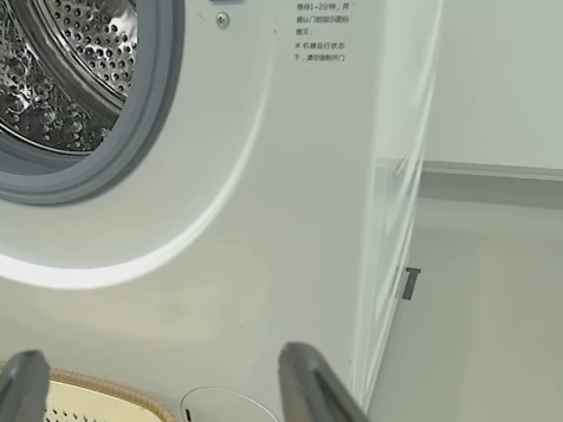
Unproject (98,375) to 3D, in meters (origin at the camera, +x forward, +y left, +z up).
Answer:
(0.574, 0.185, -0.169)

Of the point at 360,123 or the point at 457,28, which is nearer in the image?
the point at 360,123

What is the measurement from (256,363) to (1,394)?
42.2 centimetres

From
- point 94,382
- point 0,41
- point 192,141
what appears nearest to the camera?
point 192,141

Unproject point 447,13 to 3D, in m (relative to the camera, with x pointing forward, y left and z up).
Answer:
(0.951, -0.233, 0.280)

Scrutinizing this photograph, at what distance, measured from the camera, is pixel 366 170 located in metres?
0.38

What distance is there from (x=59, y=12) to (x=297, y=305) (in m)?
0.44

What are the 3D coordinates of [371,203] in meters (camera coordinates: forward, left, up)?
(0.398, -0.057, 0.003)

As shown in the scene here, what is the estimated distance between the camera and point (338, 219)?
0.40 m

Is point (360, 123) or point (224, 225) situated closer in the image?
point (360, 123)

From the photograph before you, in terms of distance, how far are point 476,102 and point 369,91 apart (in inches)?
27.45

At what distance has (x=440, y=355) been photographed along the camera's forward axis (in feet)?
2.52

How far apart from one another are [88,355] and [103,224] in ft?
0.51

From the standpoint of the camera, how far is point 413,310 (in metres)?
0.84

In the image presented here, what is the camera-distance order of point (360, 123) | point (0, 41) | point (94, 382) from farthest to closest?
point (0, 41)
point (94, 382)
point (360, 123)

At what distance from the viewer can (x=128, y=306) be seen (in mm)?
507

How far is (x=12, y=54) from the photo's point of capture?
62.4 centimetres

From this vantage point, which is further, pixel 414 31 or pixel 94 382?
pixel 94 382

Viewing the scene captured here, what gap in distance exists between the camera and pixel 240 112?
1.318ft

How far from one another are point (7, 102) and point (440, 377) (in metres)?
0.58

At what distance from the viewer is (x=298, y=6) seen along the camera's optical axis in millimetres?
346

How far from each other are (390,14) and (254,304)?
225 millimetres

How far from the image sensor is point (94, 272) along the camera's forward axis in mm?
517
